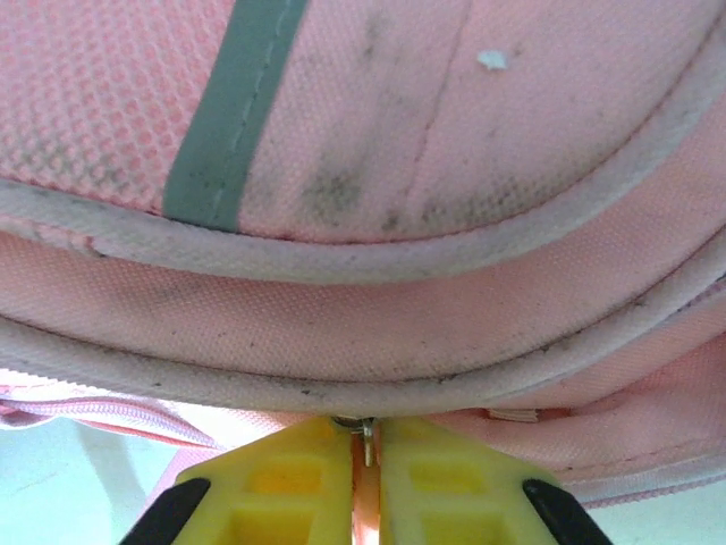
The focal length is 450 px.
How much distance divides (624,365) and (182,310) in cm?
8.4

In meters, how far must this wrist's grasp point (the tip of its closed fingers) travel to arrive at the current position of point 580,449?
0.046

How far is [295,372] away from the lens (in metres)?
0.073

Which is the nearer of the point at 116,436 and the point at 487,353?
the point at 487,353

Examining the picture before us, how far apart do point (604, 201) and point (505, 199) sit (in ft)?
0.048

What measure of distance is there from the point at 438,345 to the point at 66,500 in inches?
8.80

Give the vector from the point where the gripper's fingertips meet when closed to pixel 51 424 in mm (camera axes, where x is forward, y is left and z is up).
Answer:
(113, 147, -37)

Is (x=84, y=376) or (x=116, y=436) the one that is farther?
(x=116, y=436)

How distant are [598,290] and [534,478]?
32 millimetres

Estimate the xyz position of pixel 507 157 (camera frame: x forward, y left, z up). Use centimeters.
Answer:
(6.4, -2.1, 1.7)

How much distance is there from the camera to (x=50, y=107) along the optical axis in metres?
0.060

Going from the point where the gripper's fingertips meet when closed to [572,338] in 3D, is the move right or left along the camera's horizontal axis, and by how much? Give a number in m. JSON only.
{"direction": "right", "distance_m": 0.034}

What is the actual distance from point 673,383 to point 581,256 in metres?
0.051

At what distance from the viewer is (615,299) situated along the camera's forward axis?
0.243 ft

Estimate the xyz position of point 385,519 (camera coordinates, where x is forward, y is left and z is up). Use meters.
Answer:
(0.058, -0.003, -0.032)

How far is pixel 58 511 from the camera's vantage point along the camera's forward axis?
20.9cm

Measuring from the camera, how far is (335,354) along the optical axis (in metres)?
0.073

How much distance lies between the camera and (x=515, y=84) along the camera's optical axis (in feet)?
0.213

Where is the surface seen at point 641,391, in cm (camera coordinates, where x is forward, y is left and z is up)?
(9.9, -6.3, -2.7)

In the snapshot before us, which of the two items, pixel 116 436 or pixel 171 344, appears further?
pixel 116 436

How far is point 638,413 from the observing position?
3.82 inches

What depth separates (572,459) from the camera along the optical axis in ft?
0.308

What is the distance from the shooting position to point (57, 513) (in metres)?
0.209

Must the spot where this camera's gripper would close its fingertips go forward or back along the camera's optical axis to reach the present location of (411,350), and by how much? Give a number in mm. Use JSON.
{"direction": "back", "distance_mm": 21}

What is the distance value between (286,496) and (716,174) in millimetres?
82
